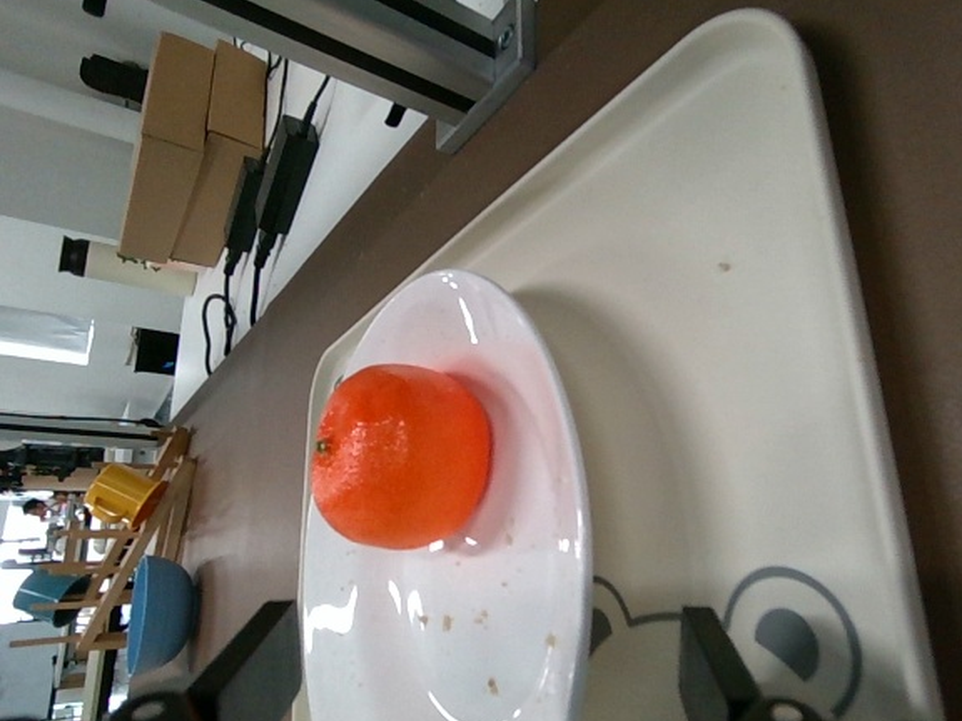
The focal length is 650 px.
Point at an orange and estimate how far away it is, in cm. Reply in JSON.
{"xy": [405, 456], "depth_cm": 22.6}
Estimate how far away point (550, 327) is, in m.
0.245
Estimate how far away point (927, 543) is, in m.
0.130
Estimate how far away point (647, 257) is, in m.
0.206
